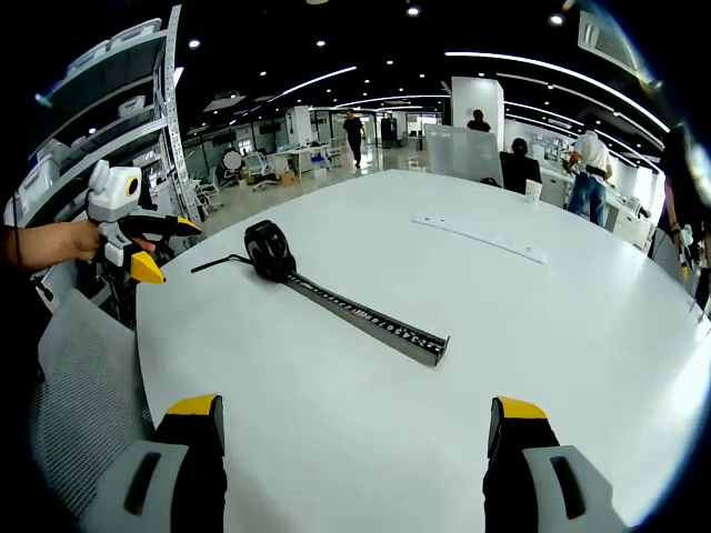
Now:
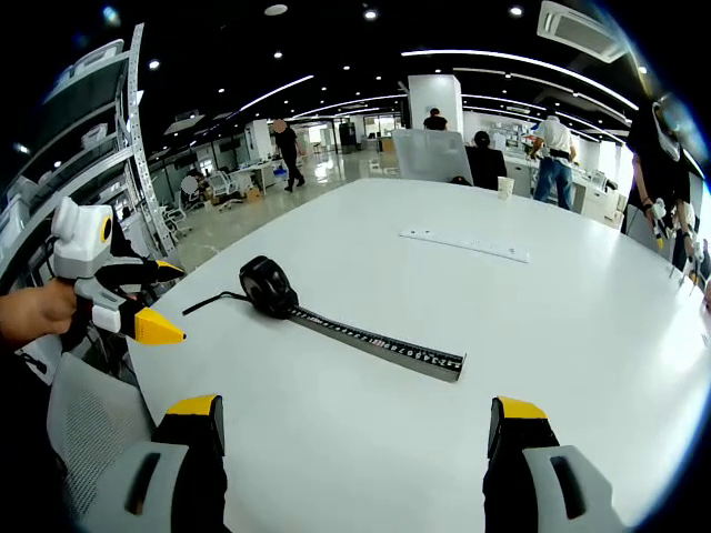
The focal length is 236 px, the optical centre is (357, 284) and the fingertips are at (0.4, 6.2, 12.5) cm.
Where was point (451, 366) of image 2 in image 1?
[431, 348]
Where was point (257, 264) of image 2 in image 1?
[260, 227]
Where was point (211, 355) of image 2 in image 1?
[206, 309]
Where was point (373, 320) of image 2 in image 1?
[364, 293]
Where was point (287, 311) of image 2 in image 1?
[283, 275]
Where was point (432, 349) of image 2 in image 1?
[414, 327]
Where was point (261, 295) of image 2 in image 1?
[260, 257]
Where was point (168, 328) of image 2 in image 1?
[151, 268]
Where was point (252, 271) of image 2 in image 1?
[255, 232]
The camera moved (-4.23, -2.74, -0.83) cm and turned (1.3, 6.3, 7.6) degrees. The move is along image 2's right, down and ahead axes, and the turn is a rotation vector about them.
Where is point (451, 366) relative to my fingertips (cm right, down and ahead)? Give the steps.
Match in image 1: (431, 348)
Lens distortion: too large to triangulate
Depth by eye ≈ 22.4 cm
Right of the camera ≈ 9.9 cm
Down from the camera ≈ 8.6 cm
From the fingertips = (right, down, depth) - fingertips = (9.9, 8.6, 22.4) - (0.4, 6.2, 12.5) = (9.5, 2.4, 9.9) cm
Between the fingers? no
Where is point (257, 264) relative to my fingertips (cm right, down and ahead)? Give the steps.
Match in image 1: (260, 227)
Lens distortion: small
Corrected for the turn = (260, 227) rotated by (-1.3, -6.3, -7.6) degrees = (222, 245)
Parallax in x = 222 - 257 = -35 px
Pixels from centre = 222 - 357 = -135 px
Depth = (focal length × move right - pixels from centre × move ahead) / parallax = (236 × (-4.23) - (-135) × (-0.83)) / (-35) = (-998.28 - 112.05) / (-35) = -1110.33 / (-35) = 31.7 cm
Right of the camera ≈ -14.4 cm
Down from the camera ≈ -2.8 cm
From the fingertips = (right, down, depth) - fingertips = (-14.4, -2.8, 31.7) - (0.4, 6.2, 12.5) = (-14.8, -9.0, 19.2) cm
Between the fingers? no
